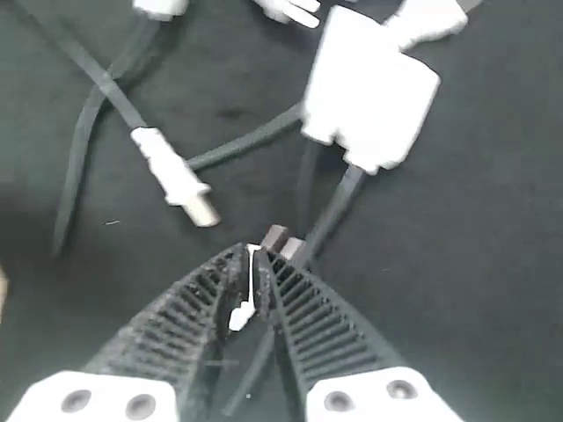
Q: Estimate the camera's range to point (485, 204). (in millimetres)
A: 207 millimeters.
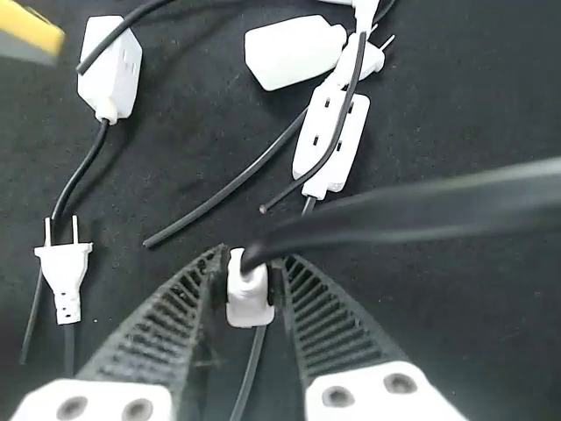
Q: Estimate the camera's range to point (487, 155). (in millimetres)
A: 211 millimeters.
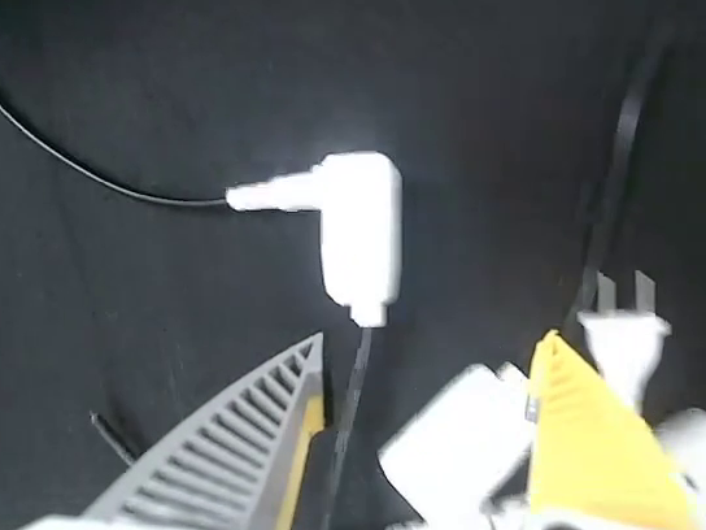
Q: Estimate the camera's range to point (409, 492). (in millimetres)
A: 184 millimeters.
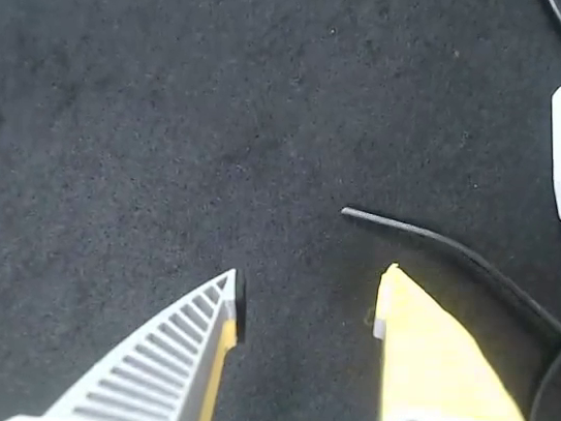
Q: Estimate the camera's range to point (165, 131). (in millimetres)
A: 177 millimeters.
